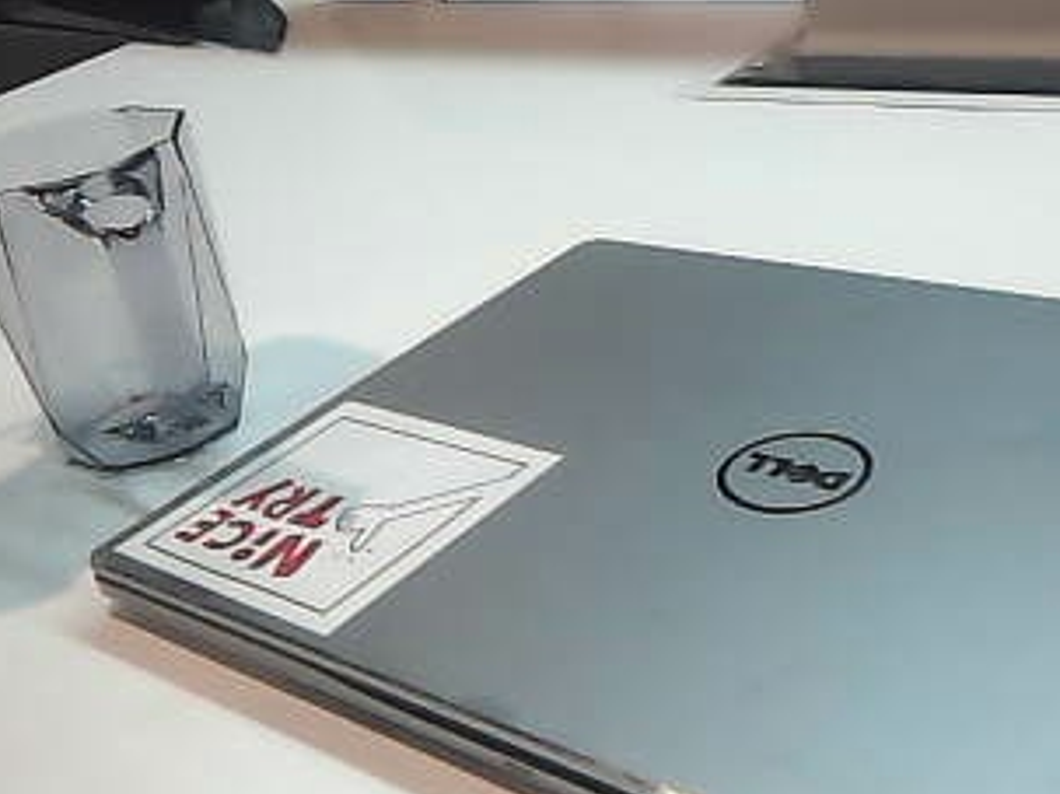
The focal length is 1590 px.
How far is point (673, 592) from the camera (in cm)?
37.3
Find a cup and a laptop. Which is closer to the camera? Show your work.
Cup: pixel (75, 211), depth ≈ 47.3 cm
Laptop: pixel (1054, 641), depth ≈ 33.2 cm
Comparison: 33.2 < 47.3
Closer: laptop
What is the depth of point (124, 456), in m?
0.52
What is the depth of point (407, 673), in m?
0.37
